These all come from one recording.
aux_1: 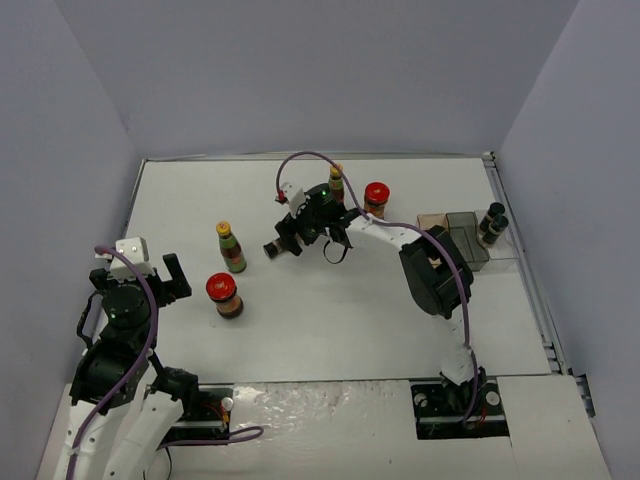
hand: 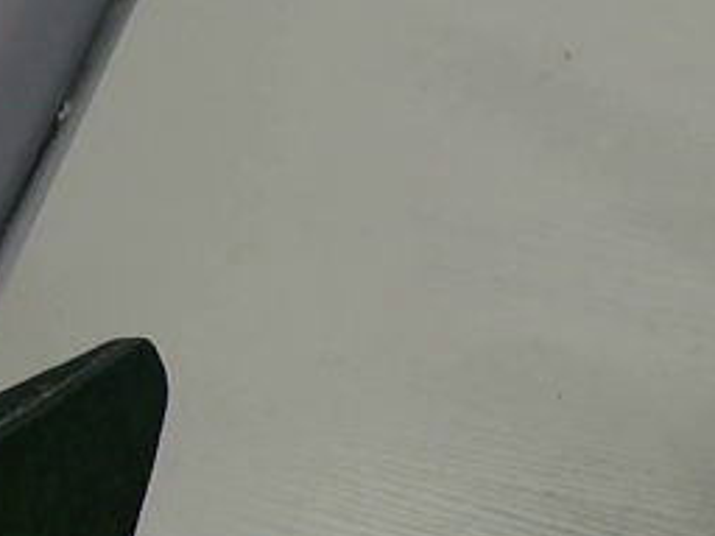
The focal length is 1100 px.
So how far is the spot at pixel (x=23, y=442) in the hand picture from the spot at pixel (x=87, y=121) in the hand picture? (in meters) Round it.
about 0.38 meters
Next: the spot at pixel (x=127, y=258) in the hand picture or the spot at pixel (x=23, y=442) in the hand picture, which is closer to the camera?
the spot at pixel (x=23, y=442) in the hand picture
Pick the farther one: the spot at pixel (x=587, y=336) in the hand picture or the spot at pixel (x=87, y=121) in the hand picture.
the spot at pixel (x=87, y=121) in the hand picture
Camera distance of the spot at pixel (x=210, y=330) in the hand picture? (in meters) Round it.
about 0.43 meters
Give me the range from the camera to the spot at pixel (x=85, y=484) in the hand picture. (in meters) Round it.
about 0.13 meters
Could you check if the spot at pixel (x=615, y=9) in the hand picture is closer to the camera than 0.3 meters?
no
